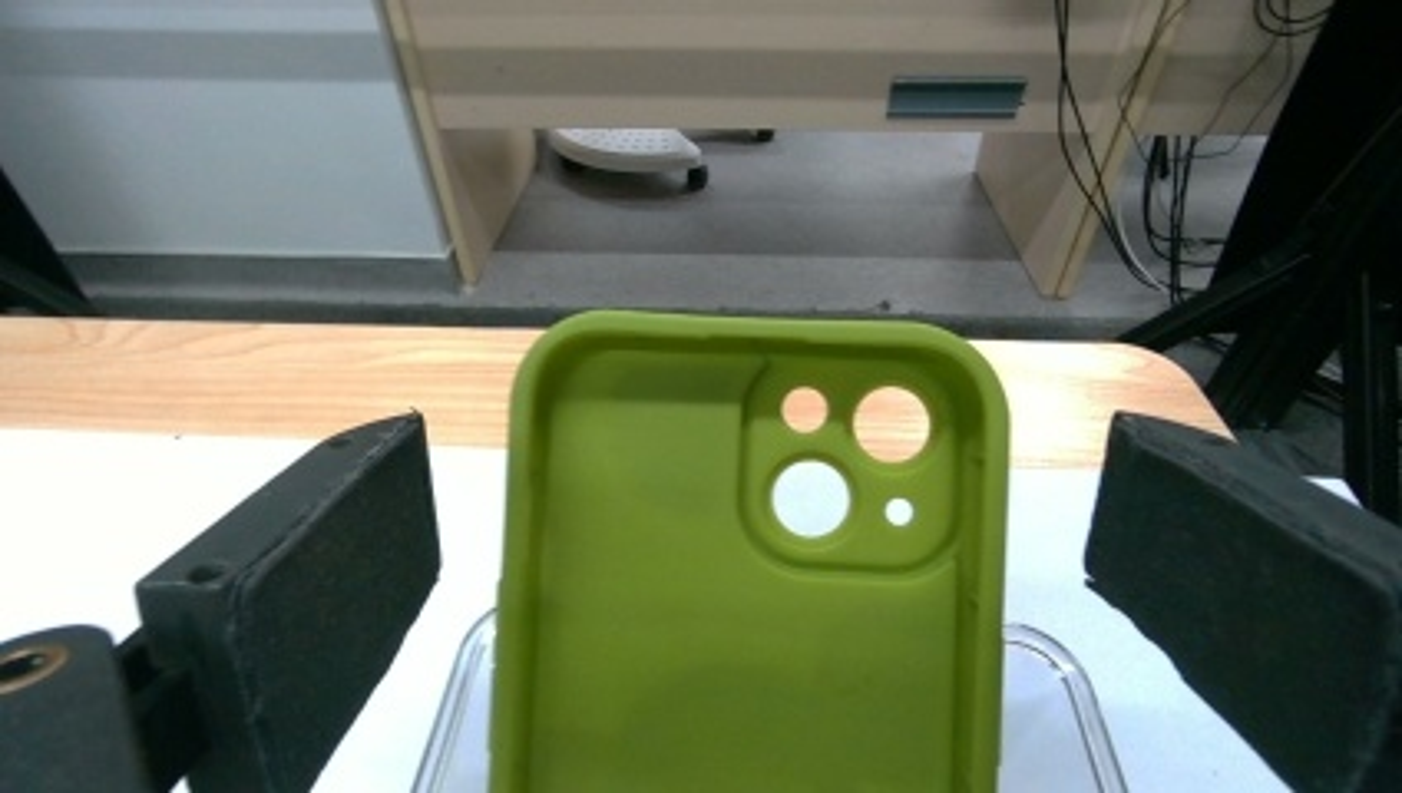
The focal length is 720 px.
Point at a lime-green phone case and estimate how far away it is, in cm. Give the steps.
Position in the image: (662, 645)
Opposite edges: (507, 549), (1003, 566)
Size in the image = √((1003 - 507)² + (566 - 549)²) = 496 px
Physical size ≈ 7.9 cm
Distance = focal length · physical size / size in the image = 720 · 7.9 / 496 = 11.5 cm
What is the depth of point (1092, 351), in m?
0.32
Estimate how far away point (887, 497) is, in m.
0.12
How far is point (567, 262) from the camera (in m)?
1.53
